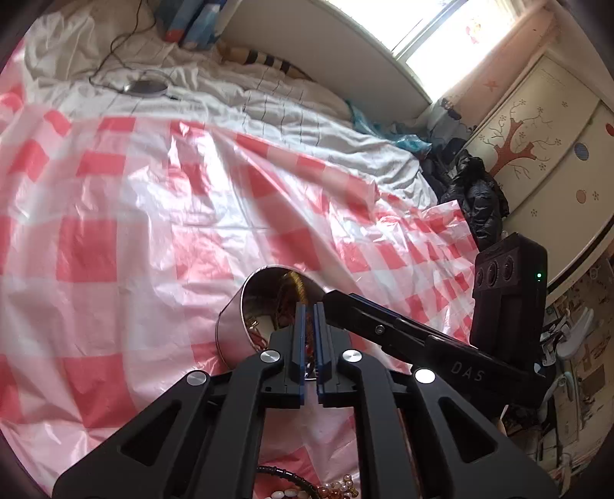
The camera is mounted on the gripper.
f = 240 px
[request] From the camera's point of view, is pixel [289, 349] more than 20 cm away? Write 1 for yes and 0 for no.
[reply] 0
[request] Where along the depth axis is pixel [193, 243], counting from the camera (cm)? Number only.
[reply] 20.8
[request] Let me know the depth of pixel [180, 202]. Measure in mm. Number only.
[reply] 222
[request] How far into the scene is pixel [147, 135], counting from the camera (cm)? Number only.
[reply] 23.8
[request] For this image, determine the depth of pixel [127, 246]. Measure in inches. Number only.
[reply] 6.1
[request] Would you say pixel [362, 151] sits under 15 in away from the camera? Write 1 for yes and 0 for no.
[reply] 0
